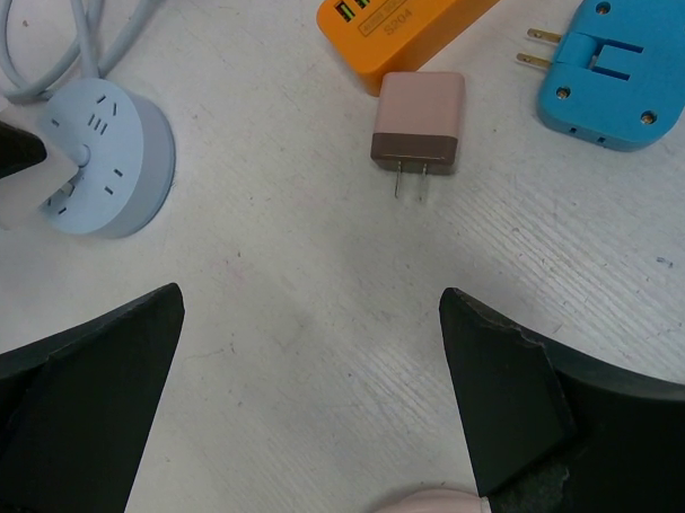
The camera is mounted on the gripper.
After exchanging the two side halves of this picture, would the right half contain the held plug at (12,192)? Yes
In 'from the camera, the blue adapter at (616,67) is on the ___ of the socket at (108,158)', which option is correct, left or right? Right
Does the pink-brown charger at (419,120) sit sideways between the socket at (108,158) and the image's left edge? No
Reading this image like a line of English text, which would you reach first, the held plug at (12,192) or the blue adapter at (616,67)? The held plug
